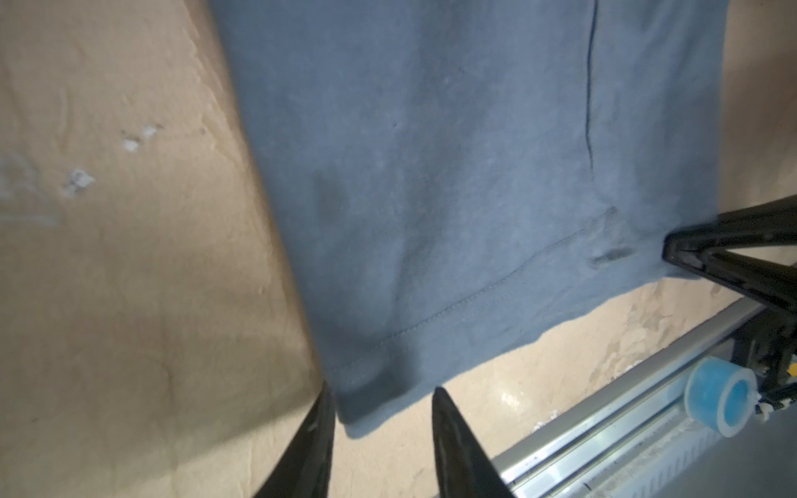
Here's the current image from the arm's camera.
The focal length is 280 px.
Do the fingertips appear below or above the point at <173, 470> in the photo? The fingertips appear above the point at <173, 470> in the photo.
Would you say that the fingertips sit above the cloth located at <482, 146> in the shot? No.
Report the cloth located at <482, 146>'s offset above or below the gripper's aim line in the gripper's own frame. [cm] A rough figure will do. Approximately 7 centimeters up.
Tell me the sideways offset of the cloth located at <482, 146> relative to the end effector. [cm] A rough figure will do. About 3 centimeters right, I think.
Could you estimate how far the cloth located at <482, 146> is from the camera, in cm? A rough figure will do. Close to 9 centimeters.
